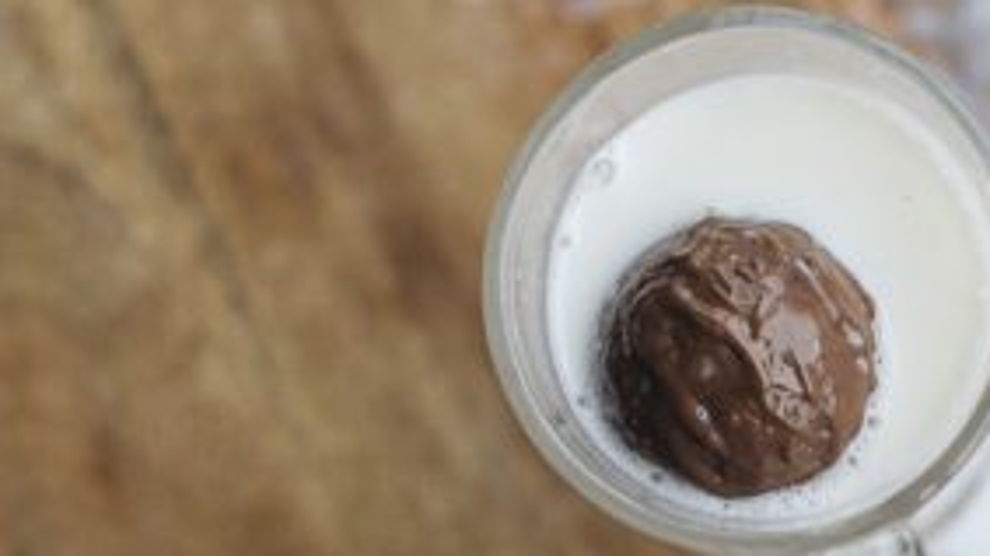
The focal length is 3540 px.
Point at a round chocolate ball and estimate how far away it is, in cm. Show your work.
Position in the image: (739, 354)
Opposite edges: (624, 278), (855, 435)
Size in the image = √((855 - 624)² + (435 - 278)²) = 279 px
Actual size ≈ 4.1 cm
Distance from the camera = focal length · actual size / size in the image = 3540 · 4.1 / 279 = 52.0 cm
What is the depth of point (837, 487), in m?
0.540
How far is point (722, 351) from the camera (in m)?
0.515
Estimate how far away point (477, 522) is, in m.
0.629
